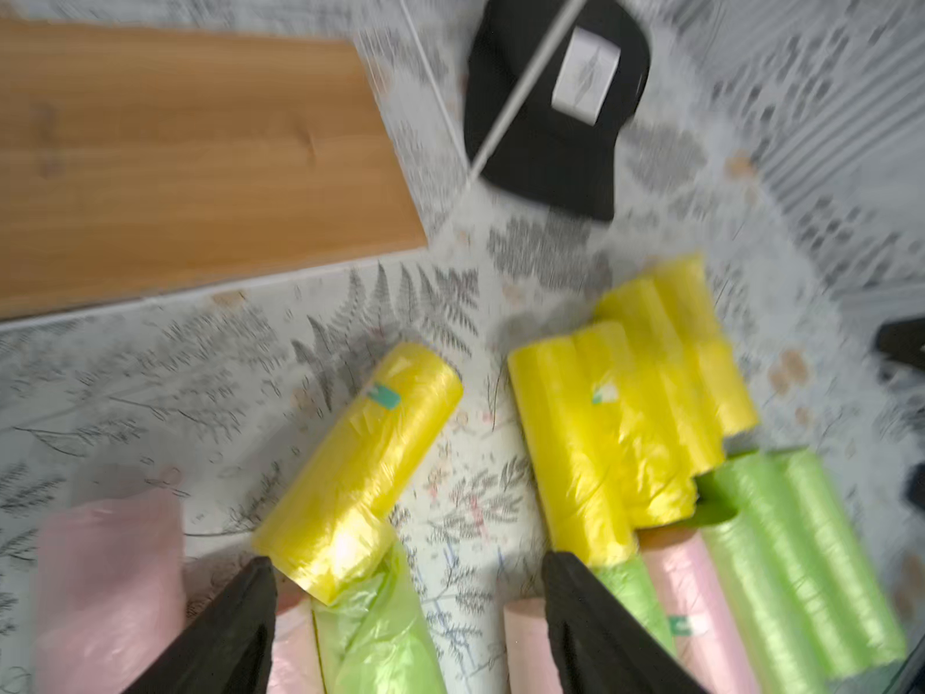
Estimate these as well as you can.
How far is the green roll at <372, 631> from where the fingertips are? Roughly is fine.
I'd put it at 10 cm.
